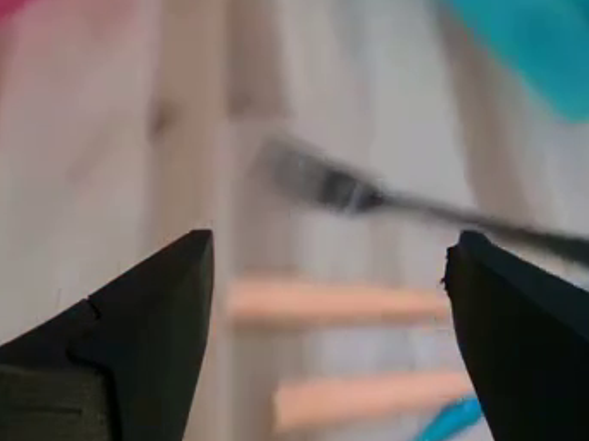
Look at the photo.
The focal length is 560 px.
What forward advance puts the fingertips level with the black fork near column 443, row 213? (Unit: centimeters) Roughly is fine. 17 cm
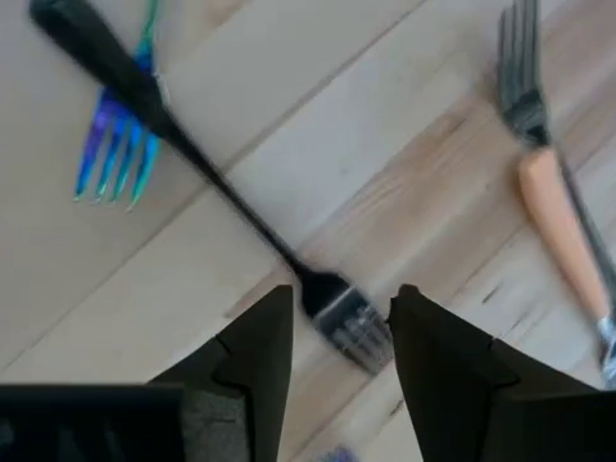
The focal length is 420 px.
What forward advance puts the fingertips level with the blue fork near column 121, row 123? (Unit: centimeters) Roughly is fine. 6 cm
